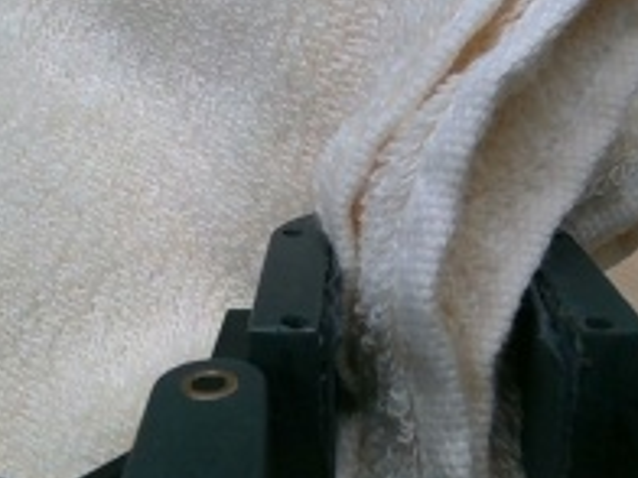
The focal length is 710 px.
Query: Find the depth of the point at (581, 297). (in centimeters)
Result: about 8 centimeters
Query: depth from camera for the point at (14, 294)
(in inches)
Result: about 4 inches
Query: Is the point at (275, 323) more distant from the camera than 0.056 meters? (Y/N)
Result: Y
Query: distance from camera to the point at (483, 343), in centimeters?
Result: about 8 centimeters
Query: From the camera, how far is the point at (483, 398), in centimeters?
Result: about 8 centimeters
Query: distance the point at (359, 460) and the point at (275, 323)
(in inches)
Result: about 1 inch
